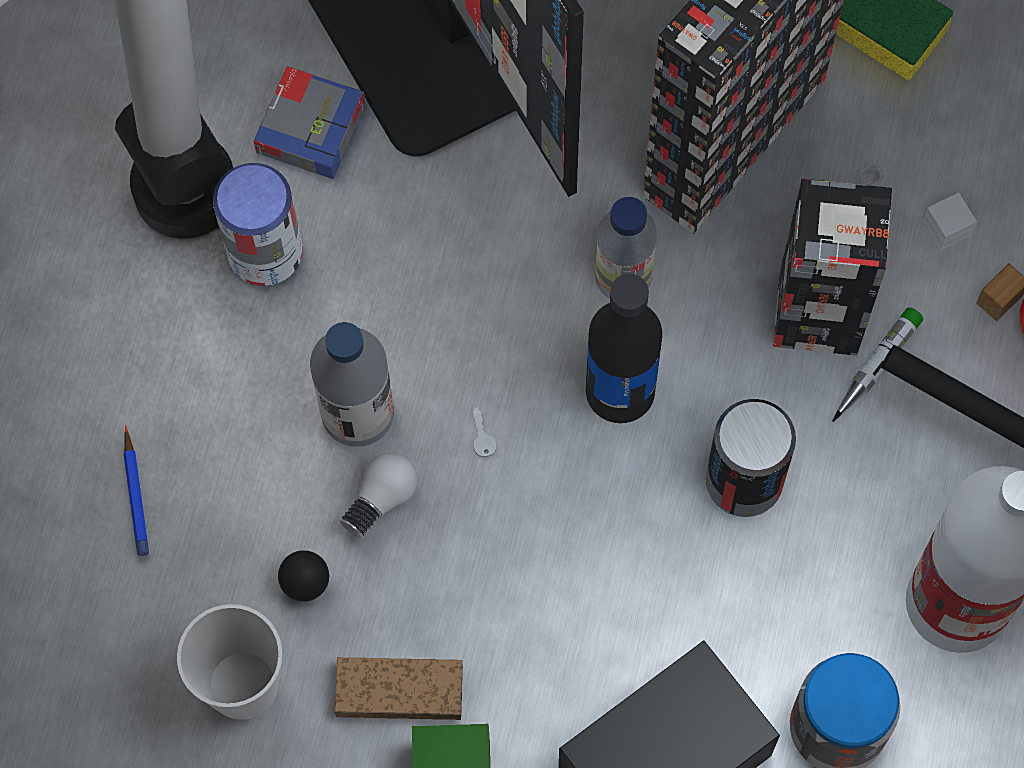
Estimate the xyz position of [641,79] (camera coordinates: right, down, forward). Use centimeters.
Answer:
(11.6, -27.4, 238.7)

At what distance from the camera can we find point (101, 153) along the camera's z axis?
7.762ft

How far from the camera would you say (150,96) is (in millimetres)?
2123

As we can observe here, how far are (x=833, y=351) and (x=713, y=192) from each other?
0.172m

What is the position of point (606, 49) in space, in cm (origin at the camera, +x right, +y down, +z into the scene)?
(8.5, -30.2, 239.7)

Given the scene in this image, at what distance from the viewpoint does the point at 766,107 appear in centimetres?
225.5

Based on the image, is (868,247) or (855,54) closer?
(868,247)

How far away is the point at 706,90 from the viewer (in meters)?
2.075

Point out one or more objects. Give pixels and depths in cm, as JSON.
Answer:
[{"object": "can", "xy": [258, 223], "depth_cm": 221.0}, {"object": "box", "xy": [309, 122], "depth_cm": 234.6}]

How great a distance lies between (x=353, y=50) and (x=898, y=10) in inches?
19.24

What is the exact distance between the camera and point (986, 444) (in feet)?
7.442

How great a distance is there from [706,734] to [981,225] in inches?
21.41

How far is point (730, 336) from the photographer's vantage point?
7.556 ft

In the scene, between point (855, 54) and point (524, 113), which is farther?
point (855, 54)

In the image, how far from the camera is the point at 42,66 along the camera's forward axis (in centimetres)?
239.5

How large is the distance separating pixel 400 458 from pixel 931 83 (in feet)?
1.956

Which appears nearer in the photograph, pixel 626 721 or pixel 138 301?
pixel 626 721

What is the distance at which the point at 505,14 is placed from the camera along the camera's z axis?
2.085m
